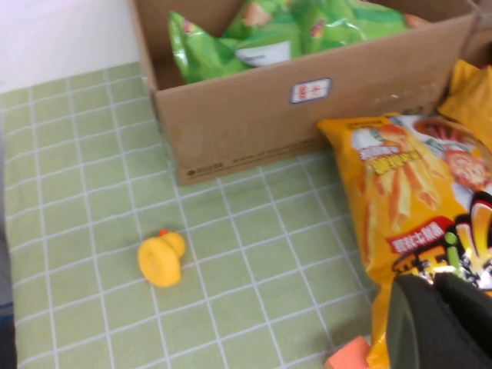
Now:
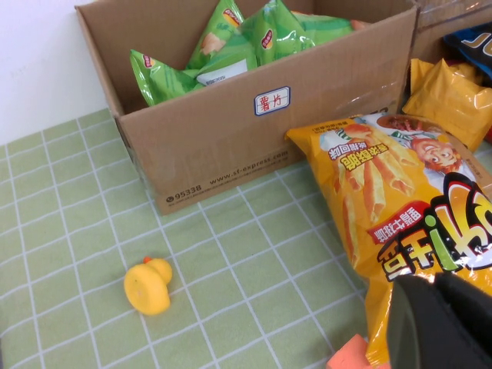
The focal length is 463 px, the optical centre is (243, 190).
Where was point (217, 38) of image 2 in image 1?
[262, 10]
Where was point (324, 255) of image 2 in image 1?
[336, 250]
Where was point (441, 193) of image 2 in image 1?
[466, 211]
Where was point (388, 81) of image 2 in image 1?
[430, 82]
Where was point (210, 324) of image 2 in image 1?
[217, 303]
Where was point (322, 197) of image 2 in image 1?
[342, 190]
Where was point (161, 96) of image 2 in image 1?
[196, 65]
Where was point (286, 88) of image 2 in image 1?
[327, 80]
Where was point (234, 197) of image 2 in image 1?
[254, 177]
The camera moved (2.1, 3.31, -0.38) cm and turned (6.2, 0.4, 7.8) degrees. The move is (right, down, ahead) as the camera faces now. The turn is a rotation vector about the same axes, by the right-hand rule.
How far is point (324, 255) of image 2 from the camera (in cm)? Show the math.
Match in image 1: (336, 250)
Lens distortion: small
Without the rotation = (336, 250) rotated by (-6.2, -0.4, -7.8) degrees = (345, 288)
Shift in y = 288 − 255 = 33 px
Pixels from centre = 288 − 190 = 98 px
Depth = (focal length × move down − pixels from centre × move ahead) ÷ shift = (463 × 3.31 − 98 × (-0.38)) ÷ 33 = (1532.53 − (-37.24)) ÷ 33 = 1569.77 ÷ 33 = 47.6 cm
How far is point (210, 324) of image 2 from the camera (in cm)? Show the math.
Match in image 1: (217, 303)
Lens distortion: small
Without the rotation = (217, 303) rotated by (-6.2, -0.4, -7.8) degrees = (232, 360)
Shift in y = 360 − 324 = 36 px
Pixels from centre = 360 − 190 = 170 px
Depth = (focal length × move down − pixels from centre × move ahead) ÷ shift = (463 × 3.31 − 170 × (-0.38)) ÷ 36 = (1532.53 − (-64.6)) ÷ 36 = 1597.13 ÷ 36 = 44.4 cm
